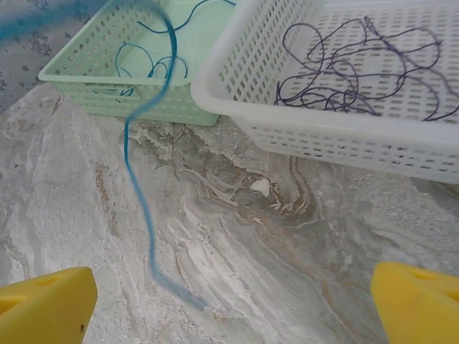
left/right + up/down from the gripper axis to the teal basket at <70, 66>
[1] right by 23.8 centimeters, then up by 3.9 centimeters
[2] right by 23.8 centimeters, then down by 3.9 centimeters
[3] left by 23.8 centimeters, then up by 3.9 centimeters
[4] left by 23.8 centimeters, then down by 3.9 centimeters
[3] left by 23.8 centimeters, then up by 3.9 centimeters
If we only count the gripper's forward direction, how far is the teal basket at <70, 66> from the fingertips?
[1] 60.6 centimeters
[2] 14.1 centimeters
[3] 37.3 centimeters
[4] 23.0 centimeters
[3] 37.3 centimeters
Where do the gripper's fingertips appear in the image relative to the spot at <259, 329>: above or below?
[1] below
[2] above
[2] above
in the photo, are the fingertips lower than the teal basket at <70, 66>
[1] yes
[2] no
[1] yes
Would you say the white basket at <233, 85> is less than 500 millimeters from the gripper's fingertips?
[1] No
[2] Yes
[2] Yes
